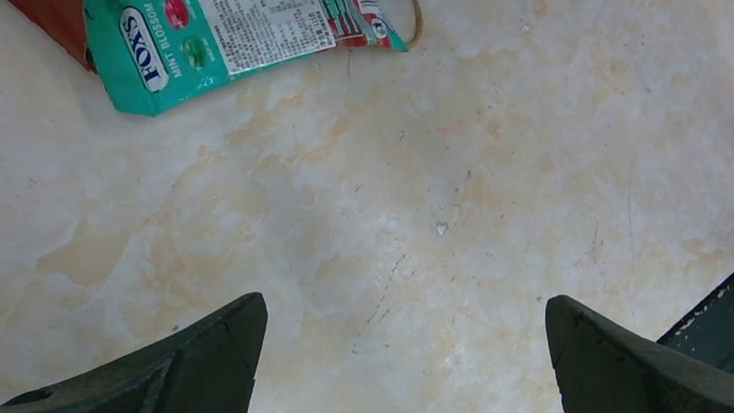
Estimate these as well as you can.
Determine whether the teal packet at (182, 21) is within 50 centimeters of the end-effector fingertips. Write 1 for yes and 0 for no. 1
